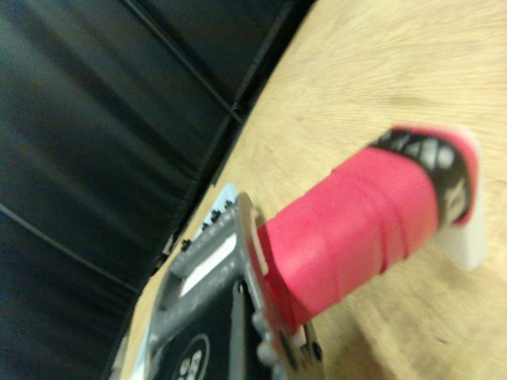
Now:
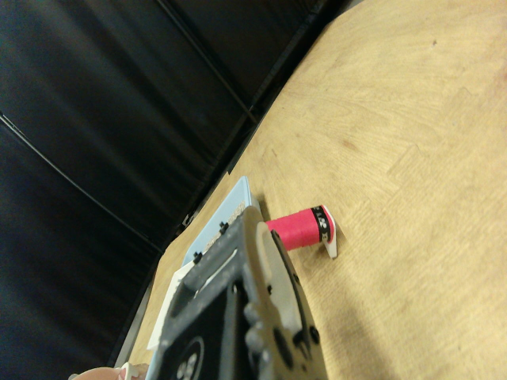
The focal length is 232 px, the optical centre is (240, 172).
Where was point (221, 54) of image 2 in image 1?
[192, 43]
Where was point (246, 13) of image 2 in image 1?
out of view
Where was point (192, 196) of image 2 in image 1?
[173, 220]
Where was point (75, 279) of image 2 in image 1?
[26, 342]
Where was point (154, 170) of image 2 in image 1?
[121, 192]
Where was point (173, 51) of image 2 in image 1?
[133, 44]
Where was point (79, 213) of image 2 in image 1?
[27, 256]
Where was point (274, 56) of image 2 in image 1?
[256, 42]
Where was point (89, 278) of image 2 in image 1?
[45, 340]
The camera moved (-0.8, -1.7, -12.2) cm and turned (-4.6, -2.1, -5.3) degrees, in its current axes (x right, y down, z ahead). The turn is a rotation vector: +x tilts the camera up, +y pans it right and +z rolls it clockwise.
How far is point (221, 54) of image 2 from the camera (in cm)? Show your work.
In image 1: (192, 43)
Lens distortion: small
With the camera's turn undone = (192, 43) rotated by (4.6, 2.1, 5.3) degrees = (212, 15)
Shift in y = 15 - 54 = -39 px
Pixels from centre = 15 - 172 = -157 px
Depth = (focal length · move down - pixels from centre · move ahead) / shift = (232 · (-1.7) - (-157) · (-12.2)) / (-39) = (-394.4 - 1915.4) / (-39) = -2309.8 / (-39) = 59.2 cm
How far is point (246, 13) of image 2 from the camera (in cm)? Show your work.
In image 1: out of view, so can't triangulate
Depth by eye ≈ 56.2 cm
